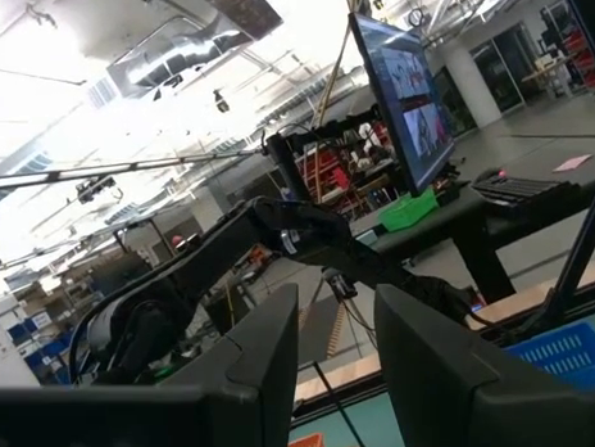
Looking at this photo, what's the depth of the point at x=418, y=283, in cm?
62.3 centimetres
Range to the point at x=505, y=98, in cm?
452.1 centimetres
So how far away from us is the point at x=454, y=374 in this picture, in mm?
63 millimetres
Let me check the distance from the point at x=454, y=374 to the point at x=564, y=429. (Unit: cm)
2.2 centimetres
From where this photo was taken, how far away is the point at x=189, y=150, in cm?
477.4 centimetres
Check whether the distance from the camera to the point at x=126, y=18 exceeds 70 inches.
Yep
